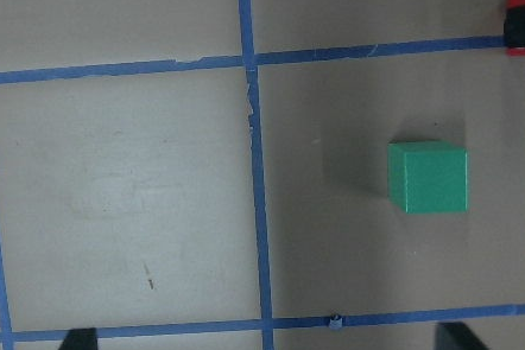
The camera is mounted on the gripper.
- the green block width: 6.1 cm
- the green block camera depth: 42.9 cm
